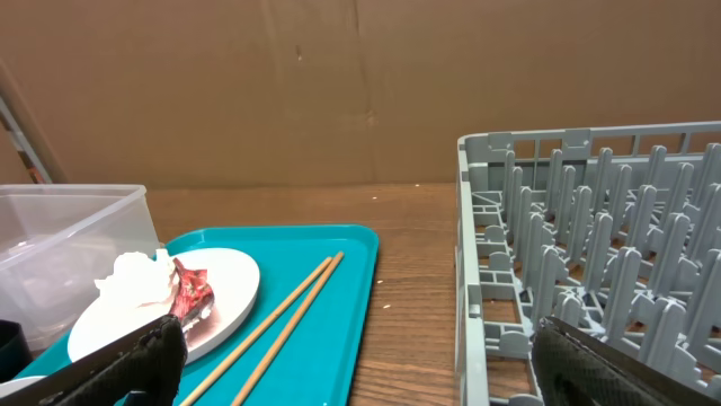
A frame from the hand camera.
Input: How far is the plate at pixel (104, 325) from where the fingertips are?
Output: Right now, the plate at pixel (104, 325) is 397 millimetres from the gripper tips.
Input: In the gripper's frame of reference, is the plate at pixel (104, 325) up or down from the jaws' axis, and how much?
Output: The up/down offset of the plate at pixel (104, 325) from the tool axis, in gripper coordinates, is 202 millimetres down.
